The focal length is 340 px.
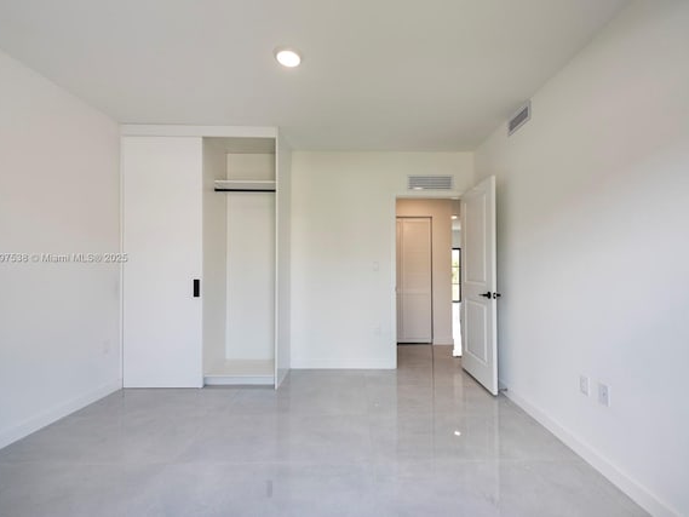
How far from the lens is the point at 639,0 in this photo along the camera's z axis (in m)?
1.63

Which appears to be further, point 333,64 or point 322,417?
point 322,417

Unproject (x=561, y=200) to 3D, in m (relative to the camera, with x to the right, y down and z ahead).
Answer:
(1.52, -0.41, 2.29)

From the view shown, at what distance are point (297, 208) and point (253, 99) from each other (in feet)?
4.63

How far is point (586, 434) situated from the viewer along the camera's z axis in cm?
202

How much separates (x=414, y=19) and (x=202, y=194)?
8.09 ft

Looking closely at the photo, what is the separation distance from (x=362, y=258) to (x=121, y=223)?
8.15ft

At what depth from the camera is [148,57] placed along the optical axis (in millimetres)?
2281

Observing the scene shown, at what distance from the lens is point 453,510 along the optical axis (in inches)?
64.3

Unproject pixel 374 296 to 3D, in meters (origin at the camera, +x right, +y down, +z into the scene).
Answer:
(0.37, 0.44, 4.00)

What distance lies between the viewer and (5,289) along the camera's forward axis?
2.35m

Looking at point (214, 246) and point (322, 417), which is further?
point (214, 246)

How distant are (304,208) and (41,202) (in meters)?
2.27

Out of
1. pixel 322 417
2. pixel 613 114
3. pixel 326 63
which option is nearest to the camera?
pixel 613 114

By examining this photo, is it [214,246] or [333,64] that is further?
[214,246]

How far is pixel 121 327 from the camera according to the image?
3.37 meters

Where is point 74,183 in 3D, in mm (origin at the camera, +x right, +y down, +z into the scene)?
(-2199, -615, 2868)

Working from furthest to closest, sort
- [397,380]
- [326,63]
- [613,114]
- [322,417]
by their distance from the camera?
1. [397,380]
2. [322,417]
3. [326,63]
4. [613,114]

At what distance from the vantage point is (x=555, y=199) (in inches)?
93.0

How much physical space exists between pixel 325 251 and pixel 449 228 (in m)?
2.26

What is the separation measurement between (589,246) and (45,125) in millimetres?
3877

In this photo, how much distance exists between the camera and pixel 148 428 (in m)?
2.58

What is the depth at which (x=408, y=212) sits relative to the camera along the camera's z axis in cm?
528
